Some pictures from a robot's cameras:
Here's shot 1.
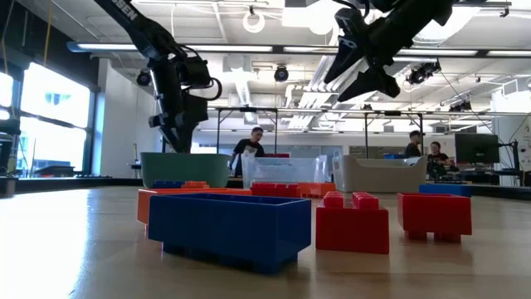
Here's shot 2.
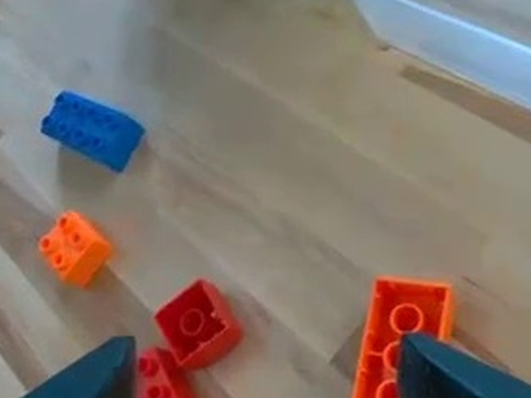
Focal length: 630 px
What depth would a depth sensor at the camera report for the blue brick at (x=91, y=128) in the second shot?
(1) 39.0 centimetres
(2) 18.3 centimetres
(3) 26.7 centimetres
(1) 39.0 centimetres
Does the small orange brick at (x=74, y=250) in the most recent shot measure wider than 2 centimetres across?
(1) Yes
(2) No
(1) Yes
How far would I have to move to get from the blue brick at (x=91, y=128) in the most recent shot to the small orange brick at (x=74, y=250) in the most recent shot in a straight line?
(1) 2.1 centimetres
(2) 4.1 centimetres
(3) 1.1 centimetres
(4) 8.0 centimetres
(4) 8.0 centimetres
